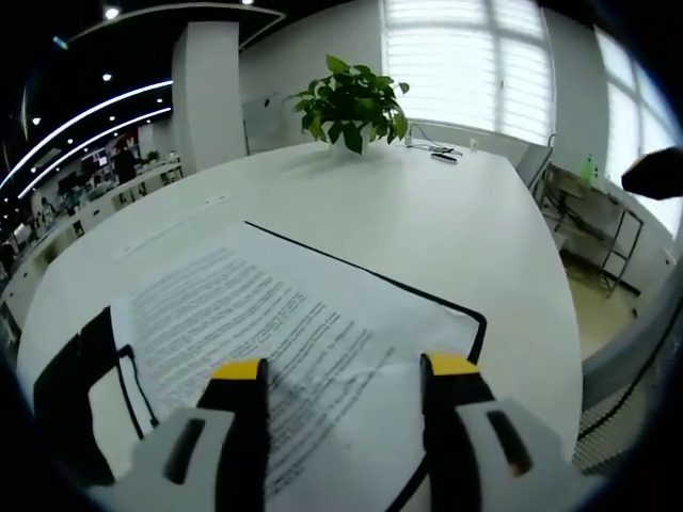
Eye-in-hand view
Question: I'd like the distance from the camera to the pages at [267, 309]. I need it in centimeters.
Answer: 15.4

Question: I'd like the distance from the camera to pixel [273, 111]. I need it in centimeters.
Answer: 257.6

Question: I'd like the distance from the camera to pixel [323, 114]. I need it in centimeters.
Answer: 59.3

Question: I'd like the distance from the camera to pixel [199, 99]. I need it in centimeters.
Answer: 166.6

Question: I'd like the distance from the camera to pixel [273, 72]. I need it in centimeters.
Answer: 239.5

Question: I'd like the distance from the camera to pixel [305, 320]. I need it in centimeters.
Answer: 14.6

